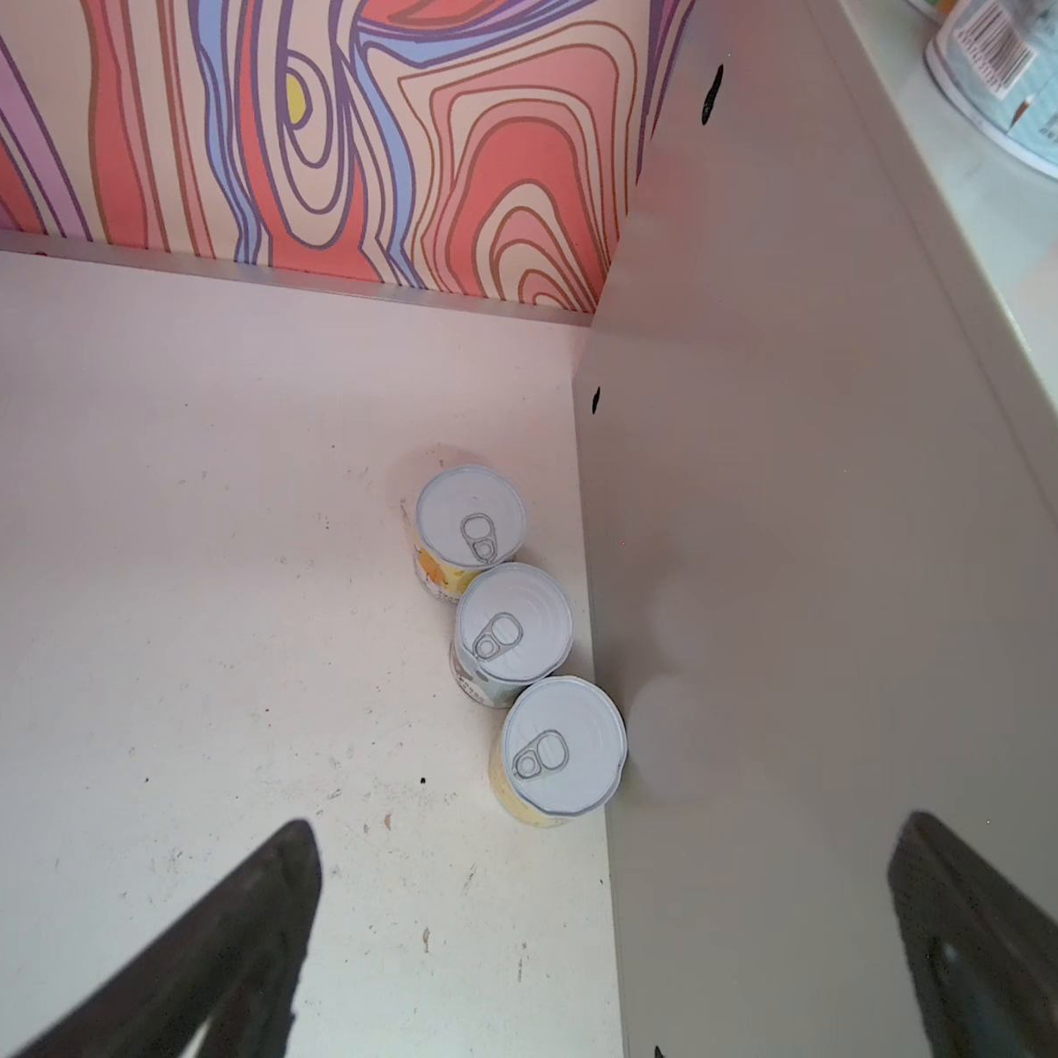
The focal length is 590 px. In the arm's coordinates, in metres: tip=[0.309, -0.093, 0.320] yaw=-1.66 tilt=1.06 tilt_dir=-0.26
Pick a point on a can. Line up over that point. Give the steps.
Can: pixel (511, 641)
Going straight down, the gripper lands at: (445, 906)
Gap right in the picture ≈ 0.019 m
Gap up in the picture ≈ 0.130 m
Picture right, in the arm's axes = (cos(yaw), sin(yaw)) = (cos(-1.66), sin(-1.66)) = (-0.089, -0.996)
Picture up, in the arm's axes = (-sin(yaw), cos(yaw)) = (0.996, -0.089)
Move = gap right × picture right + gap up × picture up = 0.019 × (-0.089, -0.996) + 0.130 × (0.996, -0.089) = (0.128, -0.030) m
New position = tip + move = (0.309, -0.093) + (0.128, -0.030) = (0.437, -0.123) m
Length of the move = √(0.128² + (-0.030)²) = 0.131 m
Lined up to begin with (within 0.02 m)? 0.131 ≥ 0.02, so no
